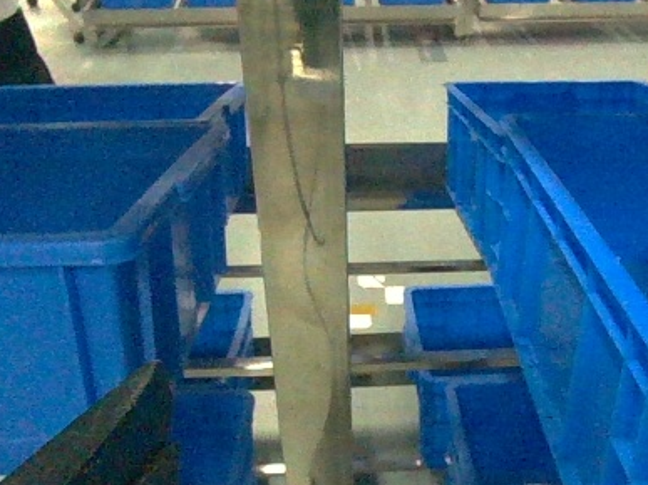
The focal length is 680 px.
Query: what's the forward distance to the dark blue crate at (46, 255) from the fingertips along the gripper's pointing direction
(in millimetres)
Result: Still 244 mm.
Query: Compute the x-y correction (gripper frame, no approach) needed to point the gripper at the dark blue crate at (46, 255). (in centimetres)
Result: Go 20.3 cm to the left and 14.4 cm down.
